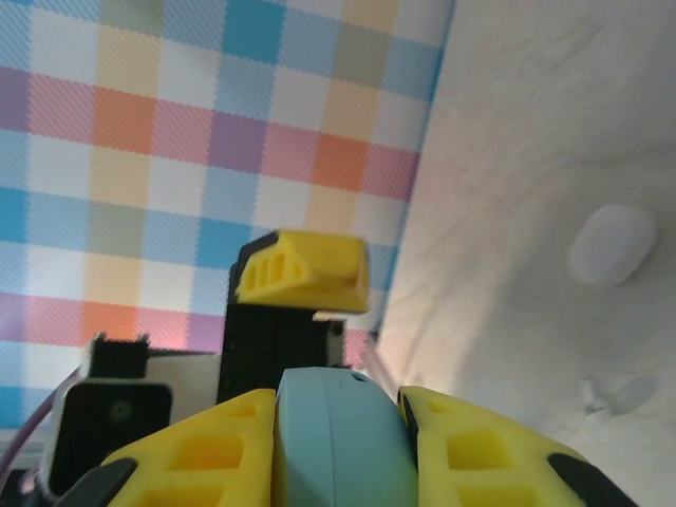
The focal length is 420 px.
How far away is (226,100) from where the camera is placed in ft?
2.16

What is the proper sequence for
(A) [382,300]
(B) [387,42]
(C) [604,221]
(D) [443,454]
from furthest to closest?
1. (A) [382,300]
2. (B) [387,42]
3. (C) [604,221]
4. (D) [443,454]

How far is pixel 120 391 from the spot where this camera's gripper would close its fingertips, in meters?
0.11

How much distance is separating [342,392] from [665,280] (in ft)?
0.91

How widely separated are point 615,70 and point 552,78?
7.3 cm

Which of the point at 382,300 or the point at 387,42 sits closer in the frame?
the point at 387,42

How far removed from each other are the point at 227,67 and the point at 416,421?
0.68m

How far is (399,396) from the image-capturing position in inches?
3.35

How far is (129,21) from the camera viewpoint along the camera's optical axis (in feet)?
1.99

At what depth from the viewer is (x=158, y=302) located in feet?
2.38

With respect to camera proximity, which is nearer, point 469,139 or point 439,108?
point 469,139

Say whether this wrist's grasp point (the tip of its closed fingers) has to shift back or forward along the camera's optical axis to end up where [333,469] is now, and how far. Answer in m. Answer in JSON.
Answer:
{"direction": "back", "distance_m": 0.022}

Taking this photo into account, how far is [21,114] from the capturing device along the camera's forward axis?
0.61 metres

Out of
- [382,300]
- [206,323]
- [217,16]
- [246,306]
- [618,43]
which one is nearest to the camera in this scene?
[246,306]

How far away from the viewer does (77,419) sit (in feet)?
0.51

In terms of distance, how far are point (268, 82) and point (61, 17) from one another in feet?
0.99

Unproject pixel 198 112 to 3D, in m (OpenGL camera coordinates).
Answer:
(-0.214, 0.226, -0.656)

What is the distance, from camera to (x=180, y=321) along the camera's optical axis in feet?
2.43

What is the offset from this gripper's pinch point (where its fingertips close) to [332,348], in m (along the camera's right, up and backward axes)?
(-0.002, -0.012, -0.117)

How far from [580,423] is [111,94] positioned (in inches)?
28.22

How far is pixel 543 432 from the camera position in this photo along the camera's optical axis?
344mm

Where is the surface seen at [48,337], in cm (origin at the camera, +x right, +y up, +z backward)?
(-49.1, -14.2, -70.8)

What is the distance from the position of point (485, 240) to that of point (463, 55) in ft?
0.94

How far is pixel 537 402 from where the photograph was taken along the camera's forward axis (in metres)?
0.35

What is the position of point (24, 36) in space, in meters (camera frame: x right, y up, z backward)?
(-0.440, 0.312, -0.589)

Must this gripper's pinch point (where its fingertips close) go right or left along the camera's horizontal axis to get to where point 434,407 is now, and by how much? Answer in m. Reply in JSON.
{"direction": "right", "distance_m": 0.018}

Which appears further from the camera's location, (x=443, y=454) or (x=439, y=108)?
(x=439, y=108)
